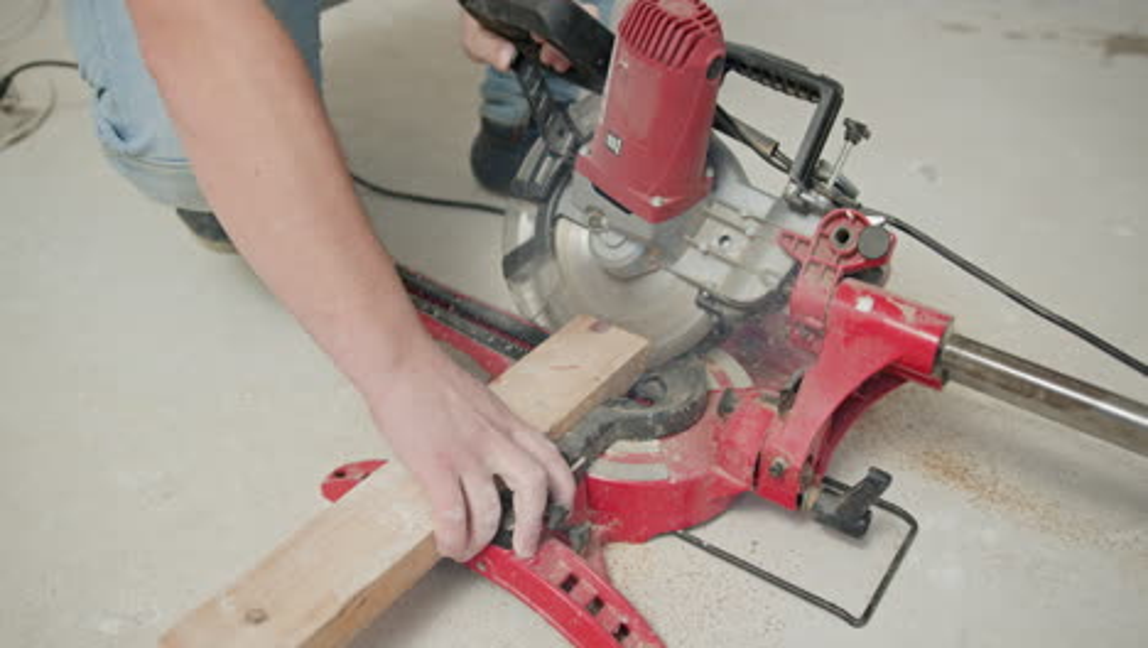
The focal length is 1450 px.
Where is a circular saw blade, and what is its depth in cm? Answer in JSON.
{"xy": [597, 288], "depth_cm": 124.2}
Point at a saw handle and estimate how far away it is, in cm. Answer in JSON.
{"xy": [795, 89], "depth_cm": 113.0}
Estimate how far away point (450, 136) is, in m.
1.616
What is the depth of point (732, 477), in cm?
109.5
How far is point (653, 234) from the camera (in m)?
1.154
